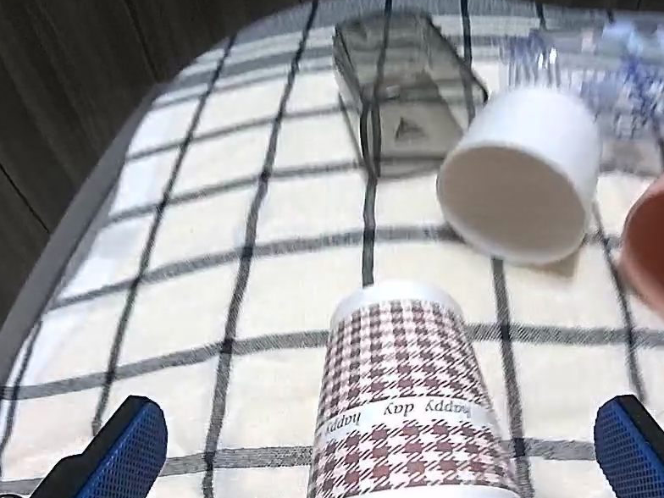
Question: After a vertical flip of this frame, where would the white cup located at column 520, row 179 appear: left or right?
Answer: right

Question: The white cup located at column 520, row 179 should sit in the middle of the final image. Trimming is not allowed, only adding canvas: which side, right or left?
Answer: right

